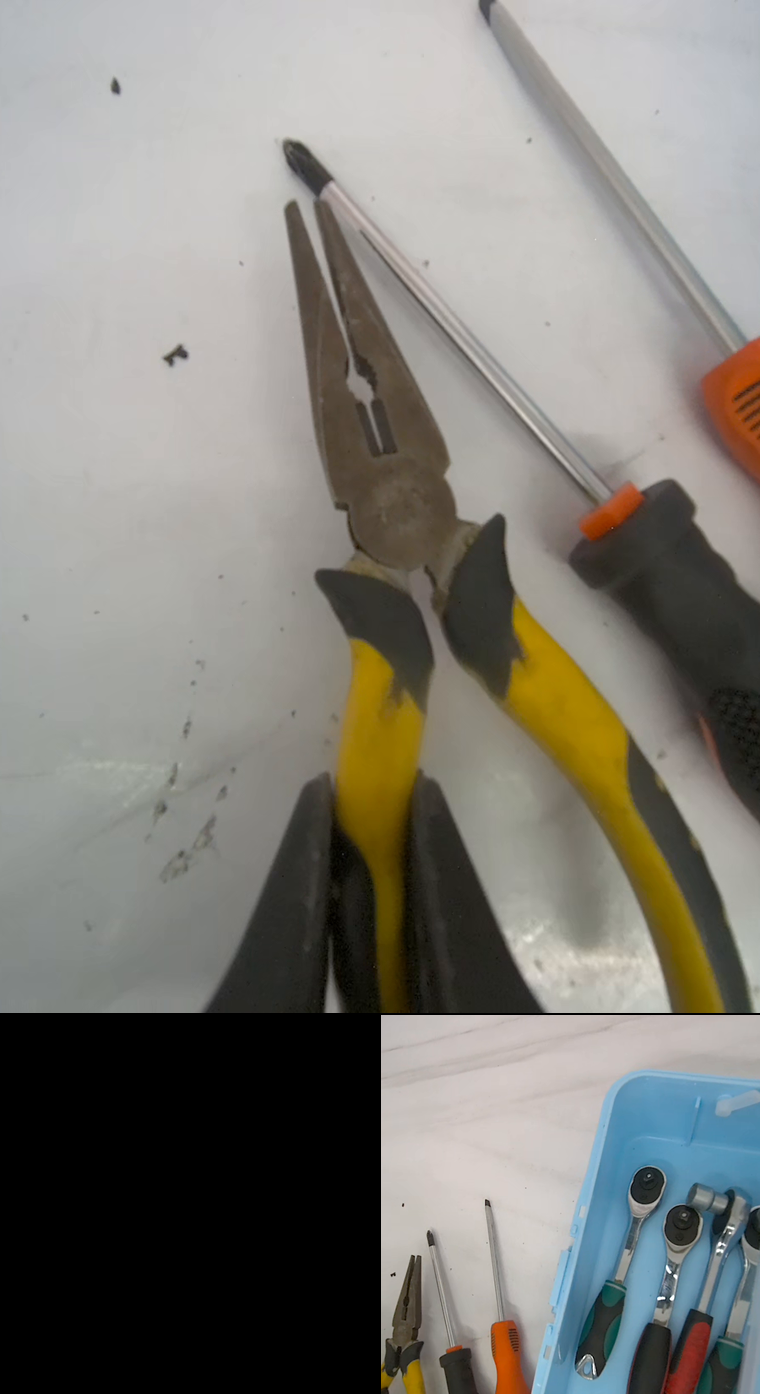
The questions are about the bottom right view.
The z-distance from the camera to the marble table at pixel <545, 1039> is 343 mm.
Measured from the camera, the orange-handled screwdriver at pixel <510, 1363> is 249 mm away.
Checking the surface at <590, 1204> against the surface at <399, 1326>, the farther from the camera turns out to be the surface at <399, 1326>.
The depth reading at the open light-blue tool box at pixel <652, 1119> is 271 mm.
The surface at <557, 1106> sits 321 mm from the camera.
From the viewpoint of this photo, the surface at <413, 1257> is 296 mm away.
